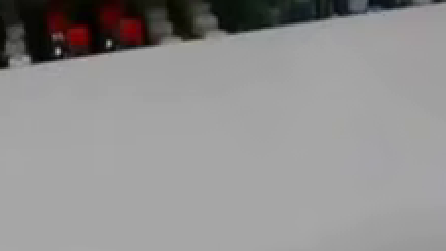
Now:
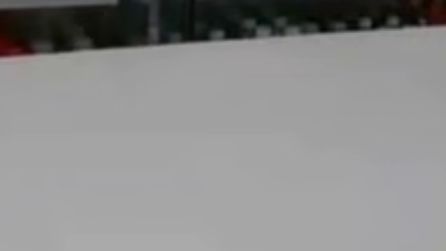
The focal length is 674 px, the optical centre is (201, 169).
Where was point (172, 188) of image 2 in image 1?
[404, 242]
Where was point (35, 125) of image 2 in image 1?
[195, 145]
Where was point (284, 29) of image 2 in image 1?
out of view
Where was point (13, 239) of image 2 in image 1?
out of view
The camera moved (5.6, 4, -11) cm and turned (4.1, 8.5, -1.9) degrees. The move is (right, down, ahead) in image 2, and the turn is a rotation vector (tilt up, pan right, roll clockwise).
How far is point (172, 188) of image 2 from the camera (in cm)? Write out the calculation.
Same point in image 1: (404, 242)
Lens distortion: small
Corrected for the turn = (404, 242) rotated by (-4.1, -8.5, 1.9) degrees = (297, 293)
Parallax in x = 297 − 172 = 125 px
Pixels from centre = 297 − 201 = 96 px
Depth = (focal length × move right − pixels from centre × move ahead) ÷ parallax = (674 × 5.6 − 96 × (-11)) ÷ 125 = (3774.4 − (-1056)) ÷ 125 = 4830.4 ÷ 125 = 38.6 cm
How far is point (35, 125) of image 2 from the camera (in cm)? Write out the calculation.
Same point in image 1: (195, 145)
Lens distortion: small
Corrected for the turn = (195, 145) rotated by (-4.1, -8.5, 1.9) degrees = (94, 191)
Parallax in y = 191 − 125 = 66 px
Pixels from centre = 191 − 169 = 22 px
Depth = (focal length × move down − pixels from centre × move ahead) ÷ parallax = (674 × 4 − 22 × (-11)) ÷ 66 = (2696 − (-242)) ÷ 66 = 2938 ÷ 66 = 44.5 cm
